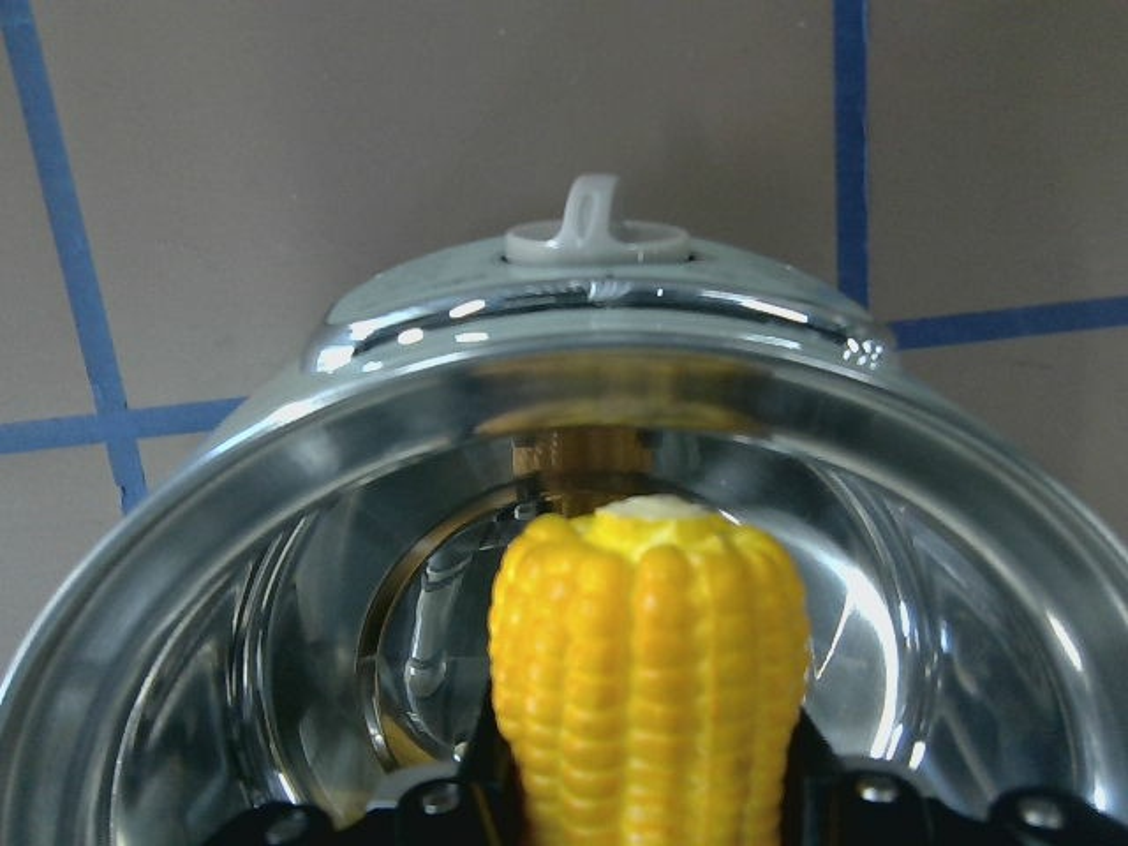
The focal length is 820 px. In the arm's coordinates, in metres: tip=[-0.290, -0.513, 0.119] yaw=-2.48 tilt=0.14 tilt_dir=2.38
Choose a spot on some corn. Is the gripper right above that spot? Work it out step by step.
Corn: pixel (647, 617)
Where the gripper would land: (597, 511)
Error right in the image: about -0.001 m
Error up in the image: about 0.038 m (measured in the arm's xy plane; from this camera angle, the point appears below the landing spot)
Image right, in the arm's axes = (cos(yaw), sin(yaw)) = (cos(-2.48), sin(-2.48)) = (-0.789, -0.614)
Image up, in the arm's axes = (-sin(yaw), cos(yaw)) = (0.614, -0.789)
Move = error right * image right + error up * image up = -0.001 * (-0.789, -0.614) + 0.038 * (0.614, -0.789) = (0.024, -0.029) m
Goal = tip + move = (-0.290, -0.513) + (0.024, -0.029) = (-0.266, -0.542) m
Length of the move = sqrt(0.024^2 + (-0.029)^2) = 0.038 m
Lined up (within 0.02 m)? 0.038 >= 0.02, so no
